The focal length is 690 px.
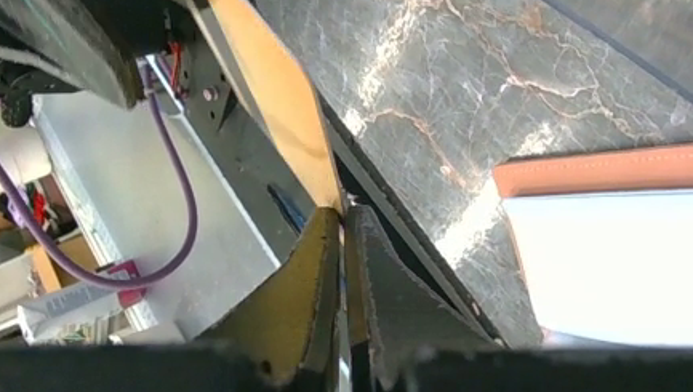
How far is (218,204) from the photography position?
550 millimetres

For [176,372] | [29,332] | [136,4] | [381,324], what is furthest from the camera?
[29,332]

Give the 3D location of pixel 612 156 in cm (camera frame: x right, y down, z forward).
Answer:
(9.7, -1.5, 25.0)

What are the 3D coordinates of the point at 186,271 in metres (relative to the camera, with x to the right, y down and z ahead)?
(-0.151, 0.070, 0.663)

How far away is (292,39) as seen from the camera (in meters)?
0.395

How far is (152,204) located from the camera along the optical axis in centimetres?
67.9

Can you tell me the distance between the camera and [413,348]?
77 millimetres

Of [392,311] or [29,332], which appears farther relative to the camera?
[29,332]

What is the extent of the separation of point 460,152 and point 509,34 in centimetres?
6.6

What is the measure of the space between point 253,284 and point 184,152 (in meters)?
0.122

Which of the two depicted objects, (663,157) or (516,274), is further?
(516,274)

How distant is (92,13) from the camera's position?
120 millimetres

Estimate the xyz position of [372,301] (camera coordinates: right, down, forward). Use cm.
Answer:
(0.3, 1.4, 9.2)

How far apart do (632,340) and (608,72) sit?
0.335 ft

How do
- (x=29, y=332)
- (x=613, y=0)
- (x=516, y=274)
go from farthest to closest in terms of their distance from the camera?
(x=29, y=332) > (x=516, y=274) > (x=613, y=0)

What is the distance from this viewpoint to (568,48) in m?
0.253

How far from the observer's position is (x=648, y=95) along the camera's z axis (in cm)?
23.4

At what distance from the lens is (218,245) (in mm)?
580

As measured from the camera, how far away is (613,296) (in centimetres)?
26.5

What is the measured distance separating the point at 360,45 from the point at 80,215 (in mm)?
697

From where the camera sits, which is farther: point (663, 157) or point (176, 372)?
point (663, 157)

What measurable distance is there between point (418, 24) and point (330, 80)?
83 mm

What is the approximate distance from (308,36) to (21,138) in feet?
2.391
